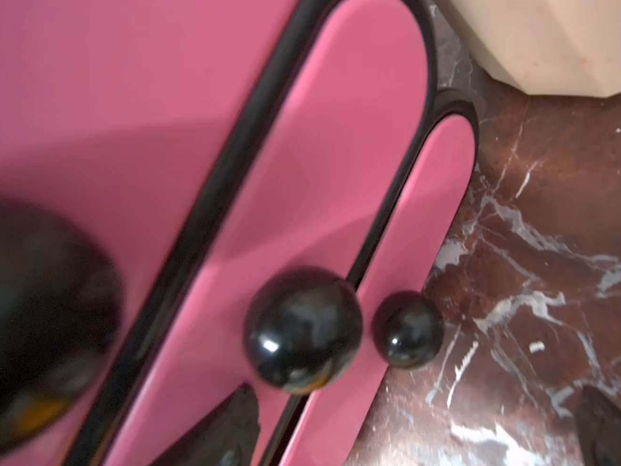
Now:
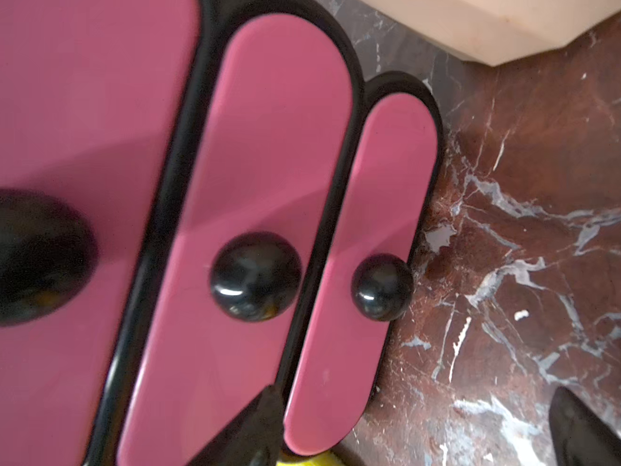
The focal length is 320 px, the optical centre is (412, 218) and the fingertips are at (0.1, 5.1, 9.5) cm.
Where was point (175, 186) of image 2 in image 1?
[219, 199]
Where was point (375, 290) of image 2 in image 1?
[404, 334]
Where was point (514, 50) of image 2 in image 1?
[561, 87]
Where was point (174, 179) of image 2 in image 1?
[221, 189]
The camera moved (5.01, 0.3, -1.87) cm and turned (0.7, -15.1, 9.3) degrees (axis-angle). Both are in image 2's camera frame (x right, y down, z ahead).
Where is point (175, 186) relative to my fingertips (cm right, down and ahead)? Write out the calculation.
Same point in image 1: (219, 199)
Lens distortion: small
Corrected for the turn = (219, 199) rotated by (-0.7, 15.1, -9.3) degrees = (320, 226)
Shift in x = 320 - 175 = 145 px
Pixels from centre = 320 - 412 = -92 px
Depth = (focal length * move right - pixels from centre * move ahead) / shift = (320 * 5.01 - (-92) * (-1.87)) / 145 = (1603.2 - 172.04) / 145 = 1431.16 / 145 = 9.9 cm
Right of the camera = (x - centre x) * depth / focal length = (175 - 412) * 9.9 / 320 = -7.3 cm
Down from the camera = (y - centre y) * depth / focal length = (186 - 218) * 9.9 / 320 = -1.0 cm
Offset = (right, down, depth) - fingertips = (-7.3, -1.0, 9.9) - (0.1, 5.1, 9.5) = (-7.4, -6.1, 0.4) cm
Between the fingers? no
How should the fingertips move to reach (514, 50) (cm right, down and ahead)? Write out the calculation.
Same point in image 1: (561, 87)
Lens distortion: small
Corrected for the turn = (561, 87) rotated by (-0.7, 15.1, -9.3) degrees = (650, 36)
Shift in x = 650 - 514 = 136 px
Pixels from centre = 650 - 412 = 238 px
Depth = (focal length * move right - pixels from centre * move ahead) / shift = (320 * 5.01 - 238 * (-1.87)) / 136 = (1603.2 - (-445.06)) / 136 = 2048.26 / 136 = 15.1 cm
Right of the camera: about 4.8 cm
Down from the camera: about -7.3 cm
Offset = (right, down, depth) - fingertips = (4.8, -7.3, 15.1) - (0.1, 5.1, 9.5) = (4.7, -12.4, 5.6) cm
Between the fingers? no
